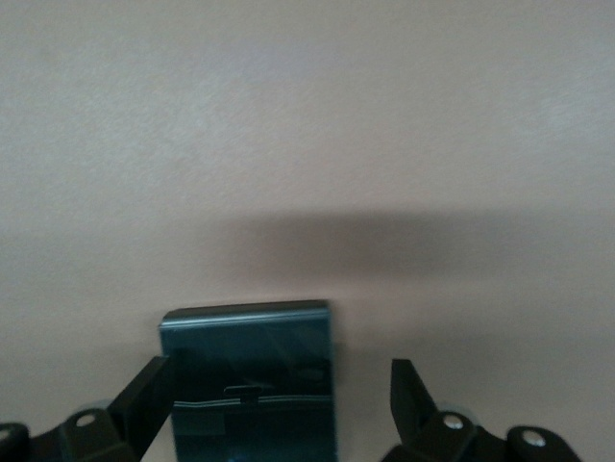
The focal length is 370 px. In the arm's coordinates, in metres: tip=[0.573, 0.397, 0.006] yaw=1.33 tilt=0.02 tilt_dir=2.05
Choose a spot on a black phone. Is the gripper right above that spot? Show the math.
Black phone: pixel (253, 375)
Spot straight below the gripper: (285, 368)
Offset right in the picture ≈ -0.014 m
Offset up in the picture ≈ 0.001 m
Picture right, in the arm's axes = (cos(yaw), sin(yaw)) = (cos(1.33), sin(1.33)) = (0.238, 0.971)
Picture up, in the arm's axes = (-sin(yaw), cos(yaw)) = (-0.971, 0.238)
Move = offset right × picture right + offset up × picture up = -0.014 × (0.238, 0.971) + 0.001 × (-0.971, 0.238) = (-0.004, -0.013) m
Goal = tip + move = (0.573, 0.397) + (-0.004, -0.013) = (0.569, 0.384) m
Length of the move = √((-0.004)² + (-0.013)²) = 0.014 m
Lined up (within 0.02 m)? 0.014 < 0.02, so yes
